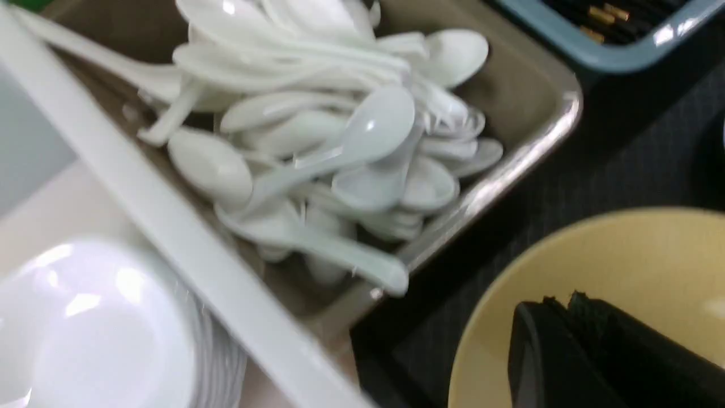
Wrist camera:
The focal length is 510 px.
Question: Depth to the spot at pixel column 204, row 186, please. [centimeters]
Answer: Around 33.2 centimeters.

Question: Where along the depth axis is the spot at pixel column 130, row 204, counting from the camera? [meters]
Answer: The spot at pixel column 130, row 204 sits about 0.237 meters away.

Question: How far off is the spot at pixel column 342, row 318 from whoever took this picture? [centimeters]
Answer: Roughly 26.1 centimeters from the viewpoint.

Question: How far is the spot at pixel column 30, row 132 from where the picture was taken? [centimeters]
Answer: It's 36.3 centimeters away.

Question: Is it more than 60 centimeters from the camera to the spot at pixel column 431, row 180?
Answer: No.

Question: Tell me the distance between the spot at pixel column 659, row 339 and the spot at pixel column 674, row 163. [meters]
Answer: 0.317 meters or so.

